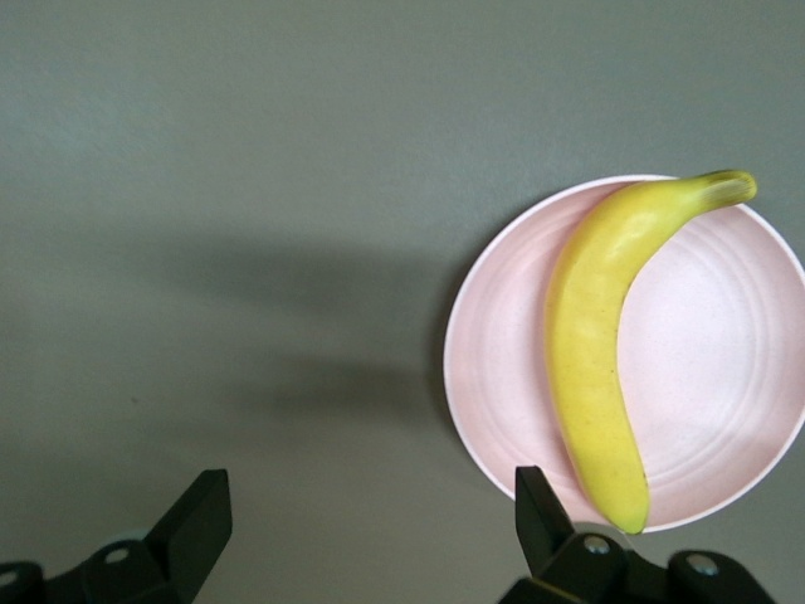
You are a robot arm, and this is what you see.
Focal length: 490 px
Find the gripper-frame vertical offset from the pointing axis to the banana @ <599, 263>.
The TCP, moving up or down in the gripper's own frame to center on the banana @ <599, 263>, needs to go 71 mm up.
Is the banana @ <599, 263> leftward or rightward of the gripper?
Should be right.
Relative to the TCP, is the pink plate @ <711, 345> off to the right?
Yes
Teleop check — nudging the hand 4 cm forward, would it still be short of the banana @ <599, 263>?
Yes
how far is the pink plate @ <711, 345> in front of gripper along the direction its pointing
Something like 110 mm.
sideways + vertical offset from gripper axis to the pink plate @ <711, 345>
Shift 184 mm to the right and 24 mm up.
